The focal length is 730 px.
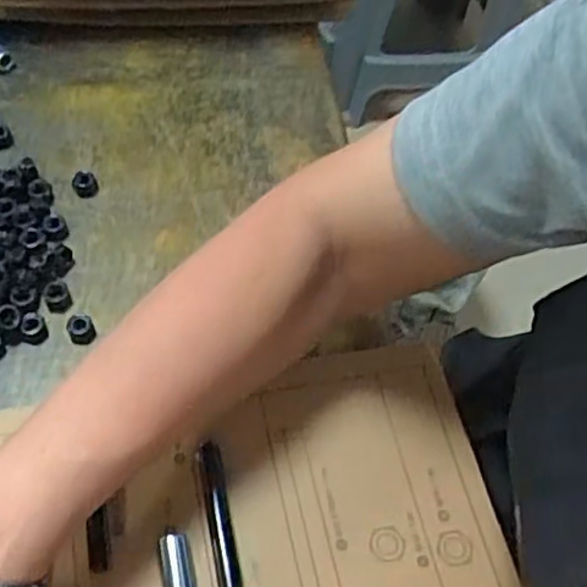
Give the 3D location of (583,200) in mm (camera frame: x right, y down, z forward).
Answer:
(102, -33, 271)

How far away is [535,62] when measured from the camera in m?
0.27

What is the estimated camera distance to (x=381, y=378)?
42.4 centimetres

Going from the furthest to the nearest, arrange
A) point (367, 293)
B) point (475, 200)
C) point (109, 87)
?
point (109, 87) > point (367, 293) > point (475, 200)

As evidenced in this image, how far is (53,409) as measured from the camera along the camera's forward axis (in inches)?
12.13

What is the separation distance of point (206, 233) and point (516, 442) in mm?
249

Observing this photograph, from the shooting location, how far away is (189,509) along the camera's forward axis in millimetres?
369

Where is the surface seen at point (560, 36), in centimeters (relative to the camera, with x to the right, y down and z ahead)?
(9.1, -8.9, 26.4)

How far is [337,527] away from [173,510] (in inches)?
3.30

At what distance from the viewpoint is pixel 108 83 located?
55.4 cm

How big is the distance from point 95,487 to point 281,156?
305mm

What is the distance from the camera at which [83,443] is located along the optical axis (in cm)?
29.1

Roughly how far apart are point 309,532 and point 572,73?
0.24 metres

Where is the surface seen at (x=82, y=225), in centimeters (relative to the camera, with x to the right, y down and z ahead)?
(-14.0, -4.5, 47.6)

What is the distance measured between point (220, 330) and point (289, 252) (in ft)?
0.15

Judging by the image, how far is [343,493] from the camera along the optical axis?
388 mm

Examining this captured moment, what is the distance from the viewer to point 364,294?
1.144 ft

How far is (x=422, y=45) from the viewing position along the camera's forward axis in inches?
81.67

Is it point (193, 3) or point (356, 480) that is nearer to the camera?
point (356, 480)

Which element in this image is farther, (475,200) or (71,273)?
(71,273)

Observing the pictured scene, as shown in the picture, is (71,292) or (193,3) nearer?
(71,292)

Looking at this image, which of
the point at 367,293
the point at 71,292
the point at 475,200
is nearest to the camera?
the point at 475,200

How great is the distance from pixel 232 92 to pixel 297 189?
0.826ft
